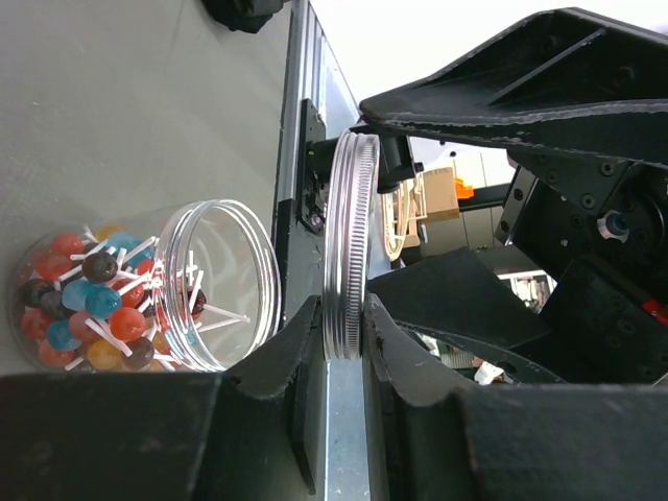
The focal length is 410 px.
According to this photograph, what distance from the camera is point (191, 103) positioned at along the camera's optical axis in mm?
342

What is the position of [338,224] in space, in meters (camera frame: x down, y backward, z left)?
(-0.008, -0.117, 0.000)

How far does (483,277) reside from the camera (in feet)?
0.680

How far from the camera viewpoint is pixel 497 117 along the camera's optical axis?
0.117 m

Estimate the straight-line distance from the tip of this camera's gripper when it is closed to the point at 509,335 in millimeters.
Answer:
85

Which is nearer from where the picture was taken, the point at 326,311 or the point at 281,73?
the point at 326,311

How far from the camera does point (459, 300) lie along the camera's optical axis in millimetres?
196

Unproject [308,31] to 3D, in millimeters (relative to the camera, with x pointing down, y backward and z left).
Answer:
(-355, -655, 50)

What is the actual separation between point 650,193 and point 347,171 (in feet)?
0.375

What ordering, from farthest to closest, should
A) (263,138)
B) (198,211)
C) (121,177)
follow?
(263,138) > (121,177) > (198,211)

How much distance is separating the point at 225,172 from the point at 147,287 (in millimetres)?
204

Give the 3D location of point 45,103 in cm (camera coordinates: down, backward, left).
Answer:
(-8.0, -21.8, 15.9)

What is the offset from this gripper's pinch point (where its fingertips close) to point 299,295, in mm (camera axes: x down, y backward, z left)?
(34, -336, 49)

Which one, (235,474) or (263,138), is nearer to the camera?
(235,474)

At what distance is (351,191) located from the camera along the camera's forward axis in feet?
0.390

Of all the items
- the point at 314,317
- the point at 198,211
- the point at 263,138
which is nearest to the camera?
the point at 314,317

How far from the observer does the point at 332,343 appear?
0.128m

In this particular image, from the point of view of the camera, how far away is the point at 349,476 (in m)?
0.546

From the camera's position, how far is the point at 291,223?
497 mm

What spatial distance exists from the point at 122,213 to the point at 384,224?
724 mm

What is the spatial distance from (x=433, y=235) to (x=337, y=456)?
4276 millimetres

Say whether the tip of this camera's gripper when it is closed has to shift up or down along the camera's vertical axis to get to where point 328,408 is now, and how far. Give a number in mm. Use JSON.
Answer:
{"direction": "down", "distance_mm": 179}

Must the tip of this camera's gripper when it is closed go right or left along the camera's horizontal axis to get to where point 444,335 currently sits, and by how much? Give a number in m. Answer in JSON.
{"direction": "right", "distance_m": 0.046}

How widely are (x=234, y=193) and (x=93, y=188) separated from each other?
0.156 m

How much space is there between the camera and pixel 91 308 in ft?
0.574

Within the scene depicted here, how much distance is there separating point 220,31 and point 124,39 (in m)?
0.146

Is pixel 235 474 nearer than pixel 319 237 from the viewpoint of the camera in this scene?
Yes
